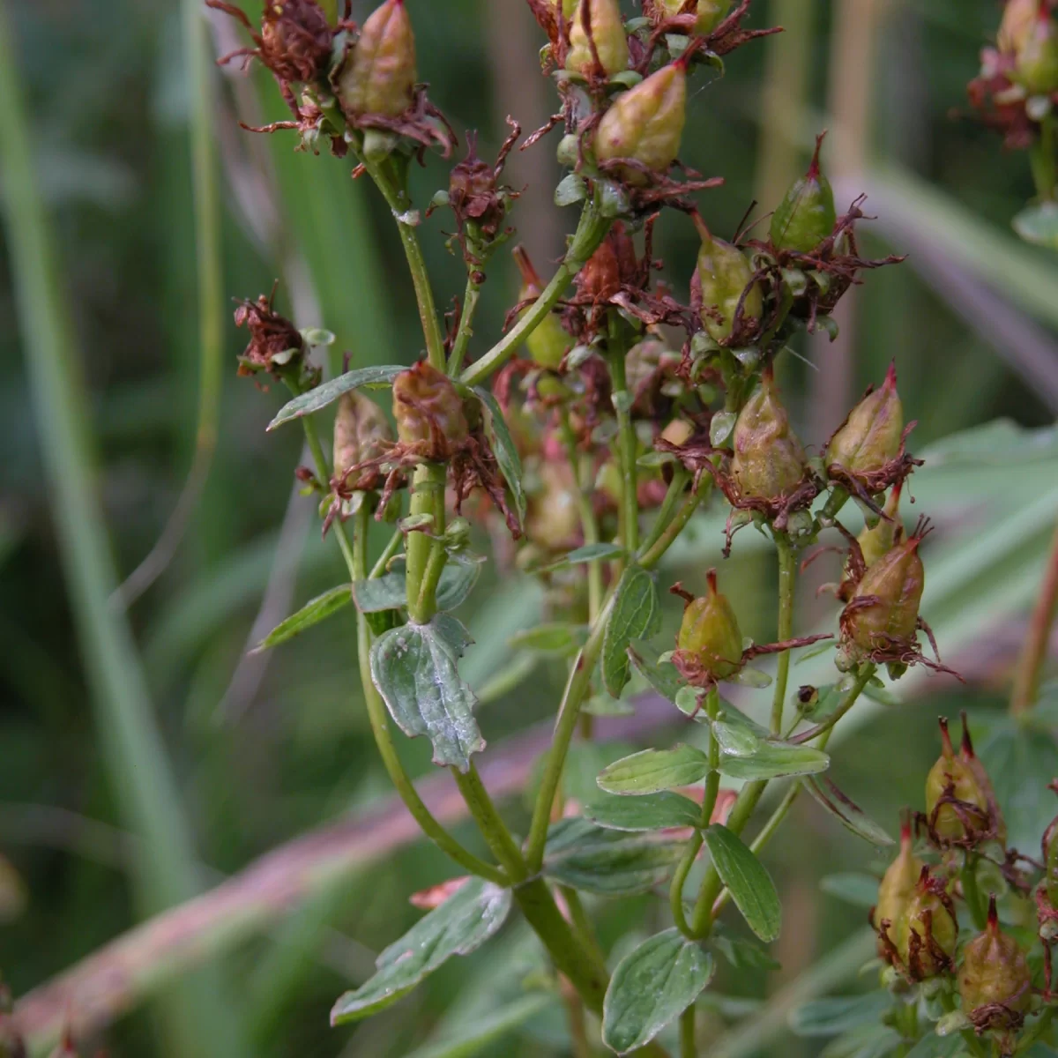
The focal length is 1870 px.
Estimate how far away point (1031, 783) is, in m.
0.16
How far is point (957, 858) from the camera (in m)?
0.12
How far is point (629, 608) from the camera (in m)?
0.13
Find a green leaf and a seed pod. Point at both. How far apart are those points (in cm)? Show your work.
Green leaf: at (428, 948), depth ≈ 13.1 cm
Seed pod: at (766, 446), depth ≈ 11.6 cm
Gap in the image plane ≈ 4.1 cm
Depth gap = 13.1 - 11.6 = 1.5 cm
Straight-line distance = sqrt(gap in the image plane^2 + depth gap^2) = sqrt(4.1^2 + 1.5^2) = 4.4 cm
